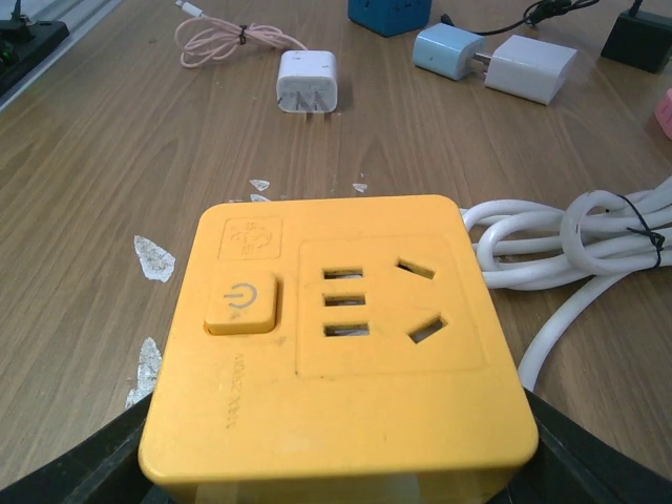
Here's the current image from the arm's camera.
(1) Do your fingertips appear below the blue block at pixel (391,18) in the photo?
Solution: yes
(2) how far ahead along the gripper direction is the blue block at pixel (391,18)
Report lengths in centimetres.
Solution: 36.6
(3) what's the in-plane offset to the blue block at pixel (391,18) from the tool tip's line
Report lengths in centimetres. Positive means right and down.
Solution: (+4.9, -10.0)
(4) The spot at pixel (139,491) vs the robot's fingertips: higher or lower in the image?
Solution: lower
